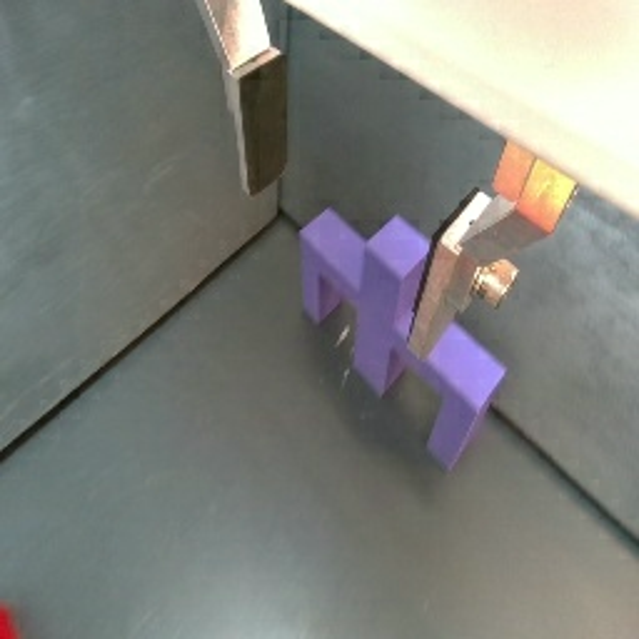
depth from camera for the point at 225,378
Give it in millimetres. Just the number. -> 315
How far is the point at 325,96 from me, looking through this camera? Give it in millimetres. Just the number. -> 367
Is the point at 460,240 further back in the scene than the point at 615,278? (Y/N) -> N
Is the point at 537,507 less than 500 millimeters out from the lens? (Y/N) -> Y
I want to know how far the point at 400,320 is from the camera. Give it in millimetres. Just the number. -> 252
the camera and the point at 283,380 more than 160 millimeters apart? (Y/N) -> Y
